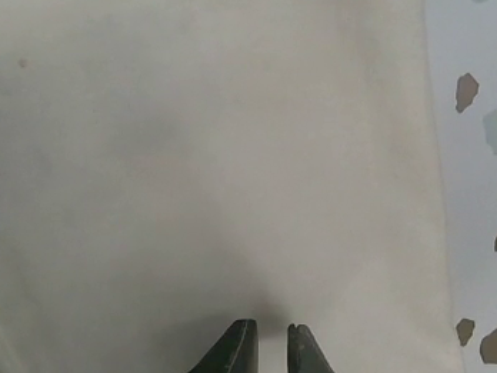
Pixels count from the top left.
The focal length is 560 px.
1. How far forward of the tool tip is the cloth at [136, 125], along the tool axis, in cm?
2.4
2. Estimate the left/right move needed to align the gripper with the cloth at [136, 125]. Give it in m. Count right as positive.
-0.030
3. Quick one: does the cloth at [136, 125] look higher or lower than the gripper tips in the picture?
higher
